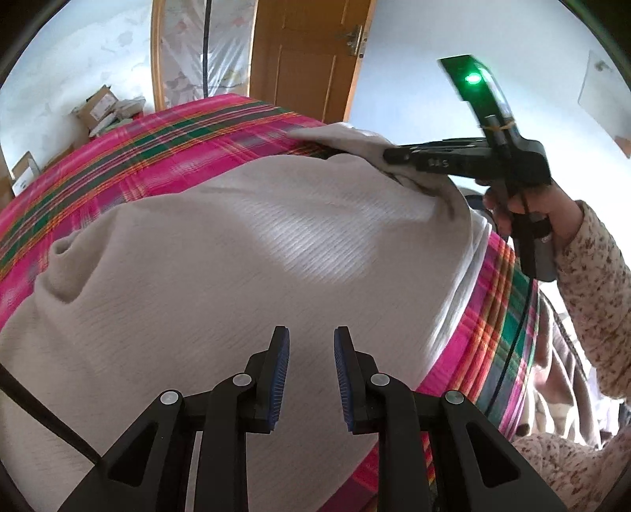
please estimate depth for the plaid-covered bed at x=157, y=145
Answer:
~28.4 cm
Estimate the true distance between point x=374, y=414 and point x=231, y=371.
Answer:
~8.6 cm
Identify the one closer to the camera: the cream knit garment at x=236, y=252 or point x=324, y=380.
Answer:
point x=324, y=380
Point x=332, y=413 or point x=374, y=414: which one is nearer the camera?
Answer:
point x=374, y=414
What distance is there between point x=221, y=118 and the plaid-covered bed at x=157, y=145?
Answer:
~13.5 cm
